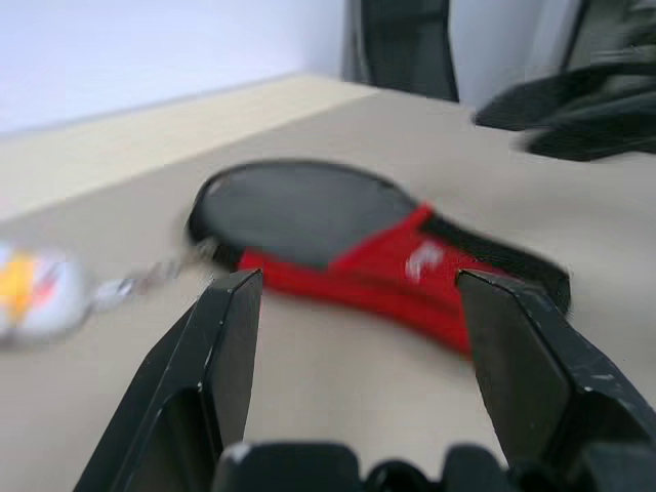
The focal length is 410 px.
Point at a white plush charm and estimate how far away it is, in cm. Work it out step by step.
Location: (46, 291)
Edges: (46, 252), (46, 339)
Span in pixels = 339 − 252 = 87 px
True span ≈ 4.7 cm
Distance = focal length × true span / span in pixels = 410 × 4.7 / 87 = 22.1 cm
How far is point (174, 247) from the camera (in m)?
0.28
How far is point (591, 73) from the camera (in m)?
0.20
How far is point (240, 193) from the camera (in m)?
0.32
